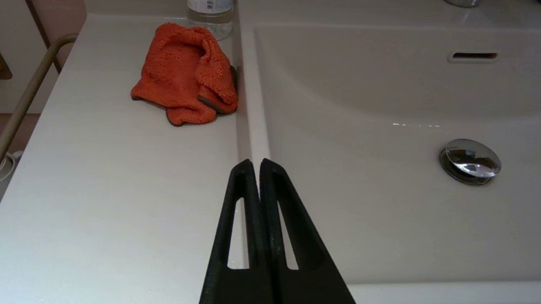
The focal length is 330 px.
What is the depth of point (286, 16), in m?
0.415
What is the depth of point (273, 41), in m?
0.414
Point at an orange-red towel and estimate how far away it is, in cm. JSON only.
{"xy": [185, 83], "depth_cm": 36.1}
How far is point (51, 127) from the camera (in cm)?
35.3
